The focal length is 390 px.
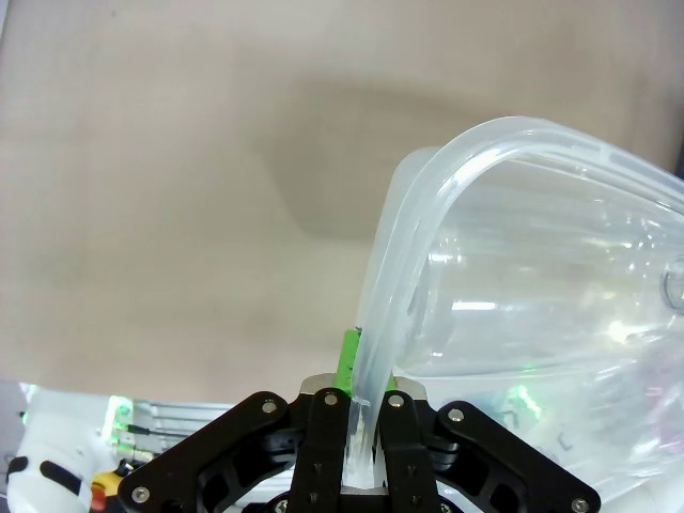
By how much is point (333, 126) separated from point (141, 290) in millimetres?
188

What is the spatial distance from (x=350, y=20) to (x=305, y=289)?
21.3 cm

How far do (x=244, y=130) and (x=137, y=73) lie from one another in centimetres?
8.6

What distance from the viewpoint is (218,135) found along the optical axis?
247mm

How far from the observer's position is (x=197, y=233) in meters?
0.267

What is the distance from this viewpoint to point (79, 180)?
0.222 metres

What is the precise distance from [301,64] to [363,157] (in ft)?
0.280

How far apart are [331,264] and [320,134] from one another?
4.12 inches

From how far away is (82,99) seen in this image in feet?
0.665

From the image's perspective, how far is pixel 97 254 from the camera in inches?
9.65

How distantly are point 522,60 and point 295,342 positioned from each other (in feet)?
1.087

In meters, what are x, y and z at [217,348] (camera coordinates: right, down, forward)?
(-0.096, 0.070, 0.307)

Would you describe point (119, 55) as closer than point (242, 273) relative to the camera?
Yes

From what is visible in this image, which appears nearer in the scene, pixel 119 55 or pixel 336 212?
pixel 119 55

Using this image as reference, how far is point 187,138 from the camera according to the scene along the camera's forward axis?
240 millimetres

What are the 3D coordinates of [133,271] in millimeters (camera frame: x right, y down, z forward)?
(-147, 5, 259)

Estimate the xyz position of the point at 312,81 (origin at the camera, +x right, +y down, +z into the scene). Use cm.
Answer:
(-1.5, -13.0, 25.5)

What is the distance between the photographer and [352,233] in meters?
0.311

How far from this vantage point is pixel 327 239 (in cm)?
30.5

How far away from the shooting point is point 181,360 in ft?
0.982
